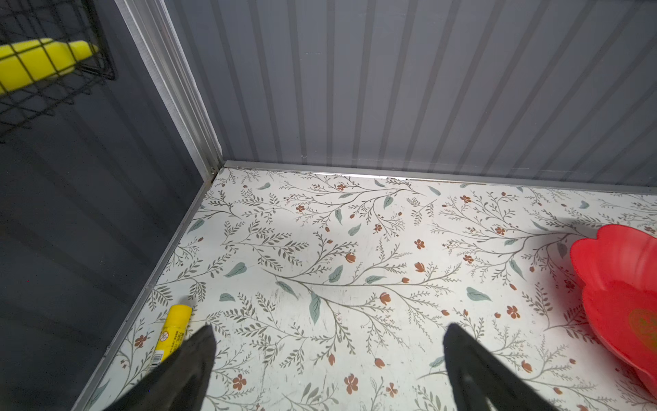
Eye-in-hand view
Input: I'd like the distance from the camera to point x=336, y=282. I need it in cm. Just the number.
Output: 33.8
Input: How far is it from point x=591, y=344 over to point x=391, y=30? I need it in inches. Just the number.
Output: 18.5
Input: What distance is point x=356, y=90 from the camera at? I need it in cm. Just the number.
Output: 40.6
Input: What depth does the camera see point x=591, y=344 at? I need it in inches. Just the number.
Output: 11.3
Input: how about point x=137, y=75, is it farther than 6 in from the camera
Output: yes
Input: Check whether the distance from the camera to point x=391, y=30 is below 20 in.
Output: yes
